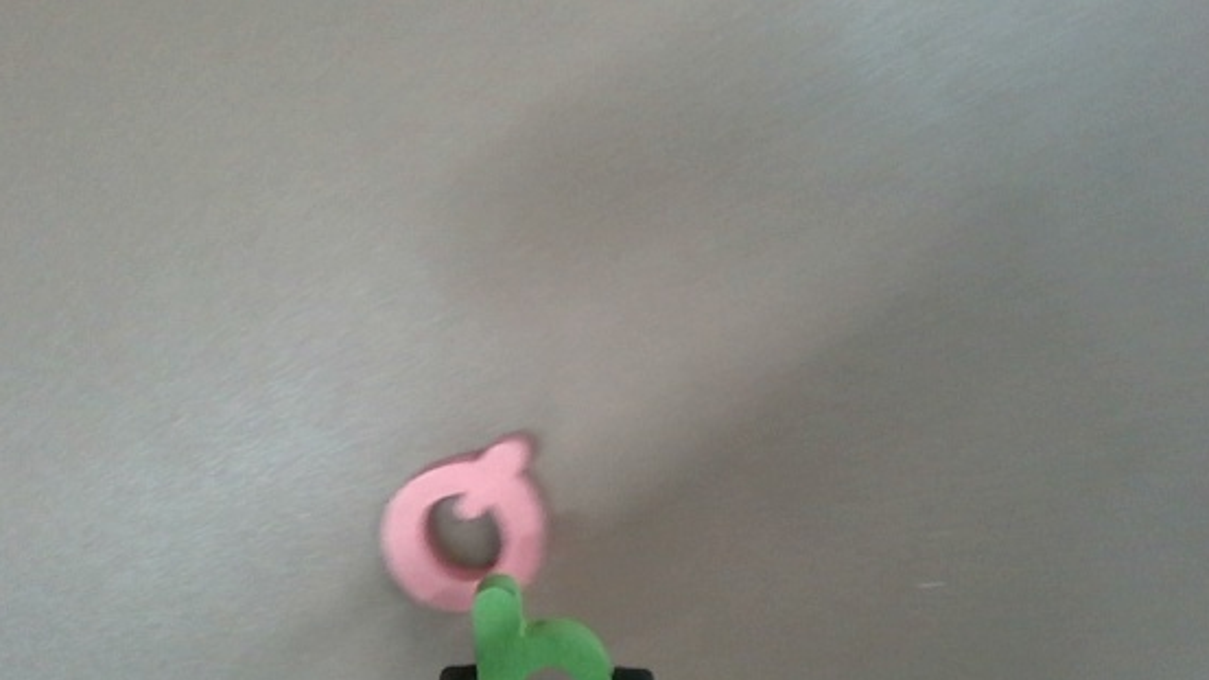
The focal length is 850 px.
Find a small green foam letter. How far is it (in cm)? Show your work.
Position in the image: (514, 646)
Opposite edges: (477, 667), (610, 662)
Span in pixels = √((610 - 477)² + (667 - 662)²) = 133 px
Actual span ≈ 2.4 cm
Distance = focal length × actual span / span in pixels = 850 × 2.4 / 133 = 15.3 cm
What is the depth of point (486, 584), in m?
0.152
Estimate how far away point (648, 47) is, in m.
0.170
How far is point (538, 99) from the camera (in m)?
0.171
